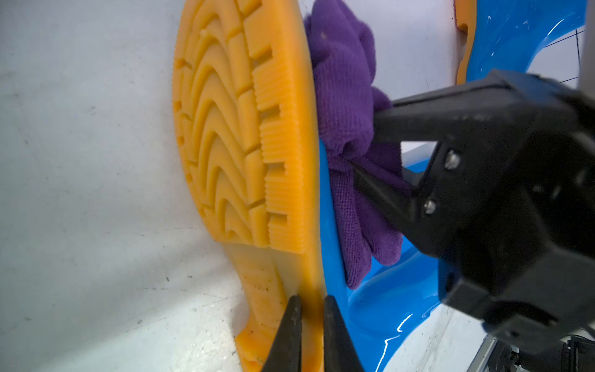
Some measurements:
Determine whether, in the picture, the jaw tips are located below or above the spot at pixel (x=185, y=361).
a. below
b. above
b.

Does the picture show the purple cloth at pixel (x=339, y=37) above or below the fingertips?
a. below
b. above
b.

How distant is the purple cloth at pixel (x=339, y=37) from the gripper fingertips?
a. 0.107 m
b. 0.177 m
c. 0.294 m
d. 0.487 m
a.

